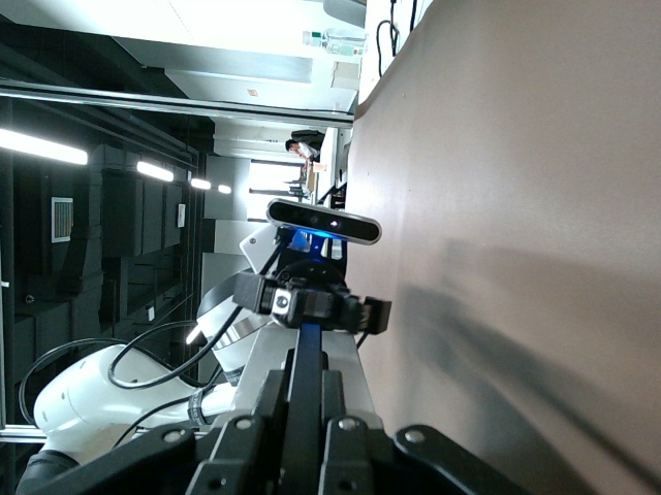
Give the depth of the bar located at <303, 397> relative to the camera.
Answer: around 14.6 cm
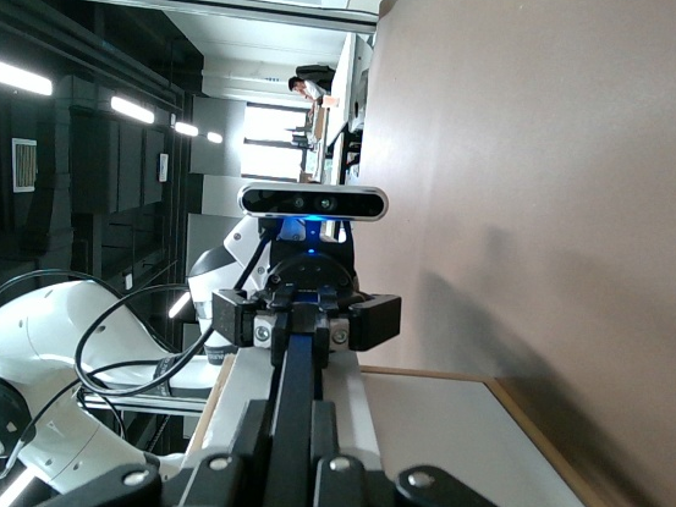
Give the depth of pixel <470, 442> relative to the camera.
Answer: around 26.5 cm
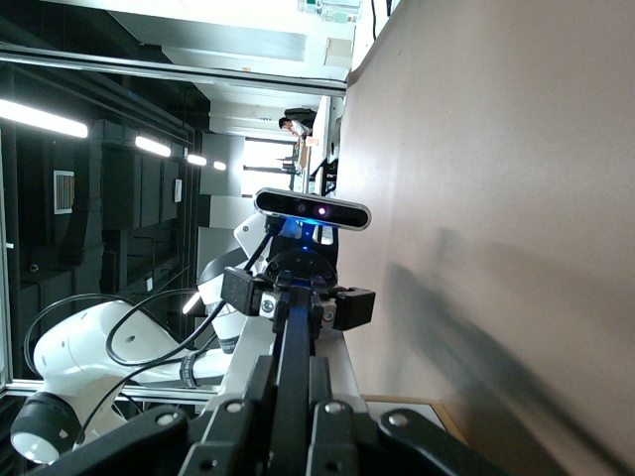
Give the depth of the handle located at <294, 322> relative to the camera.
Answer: around 19.8 cm
